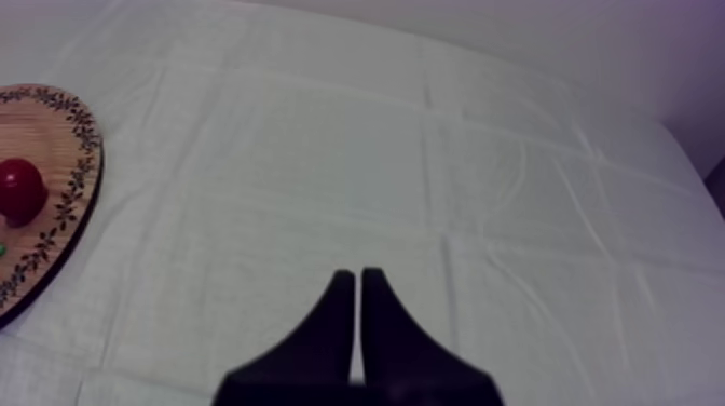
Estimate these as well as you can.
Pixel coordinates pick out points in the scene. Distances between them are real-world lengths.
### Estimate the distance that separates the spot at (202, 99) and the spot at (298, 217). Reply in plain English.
Approximately 18.4 centimetres.

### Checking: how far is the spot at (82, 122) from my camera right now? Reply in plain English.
That's 33.7 centimetres.

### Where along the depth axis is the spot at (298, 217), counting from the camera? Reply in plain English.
Roughly 33.3 centimetres from the viewpoint.

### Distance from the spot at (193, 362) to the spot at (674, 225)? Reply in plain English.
About 57.5 centimetres apart.

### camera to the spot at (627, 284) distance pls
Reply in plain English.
I'd estimate 37.0 centimetres.

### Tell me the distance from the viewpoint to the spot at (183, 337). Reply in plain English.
The spot at (183, 337) sits about 24.4 centimetres away.

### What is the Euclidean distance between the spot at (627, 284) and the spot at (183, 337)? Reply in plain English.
Estimated: 40.4 centimetres.

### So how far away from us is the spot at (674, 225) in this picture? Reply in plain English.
The spot at (674, 225) sits about 46.4 centimetres away.

